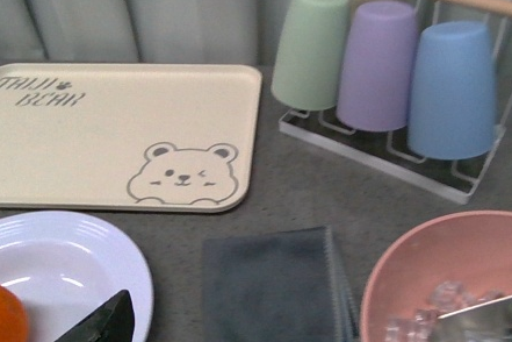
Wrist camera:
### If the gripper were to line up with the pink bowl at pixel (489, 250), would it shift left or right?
right

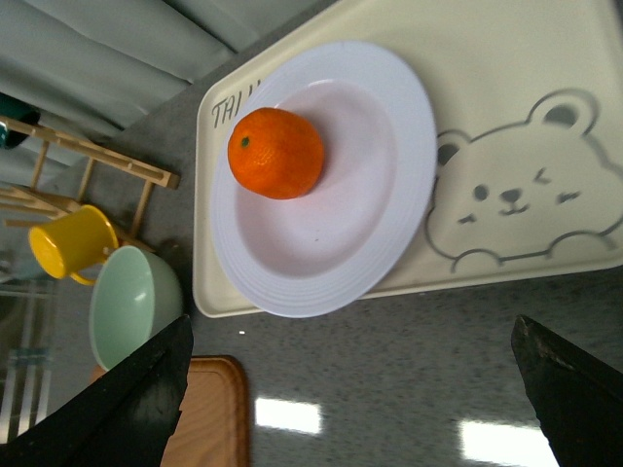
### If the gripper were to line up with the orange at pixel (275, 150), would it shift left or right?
left

